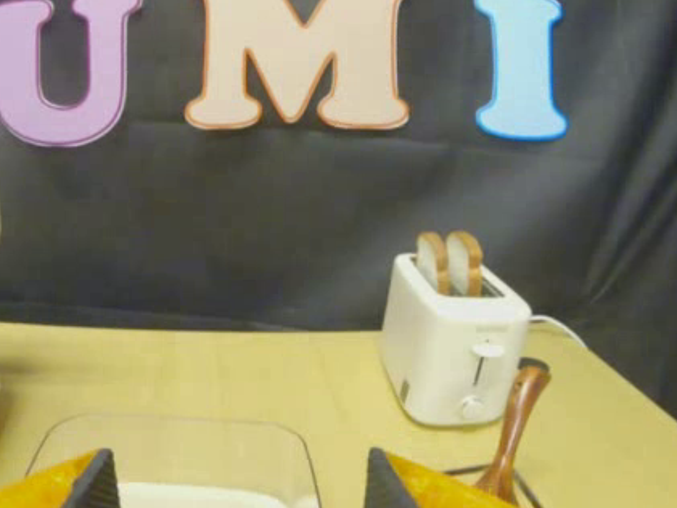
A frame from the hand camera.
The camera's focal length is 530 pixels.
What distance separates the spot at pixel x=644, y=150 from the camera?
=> about 0.855 metres
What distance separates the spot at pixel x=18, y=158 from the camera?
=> about 0.708 metres
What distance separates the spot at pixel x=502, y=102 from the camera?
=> about 0.817 metres
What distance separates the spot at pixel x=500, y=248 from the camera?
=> about 0.883 metres
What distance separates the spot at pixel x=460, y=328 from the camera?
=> about 0.523 metres
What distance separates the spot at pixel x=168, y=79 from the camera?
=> about 0.718 metres
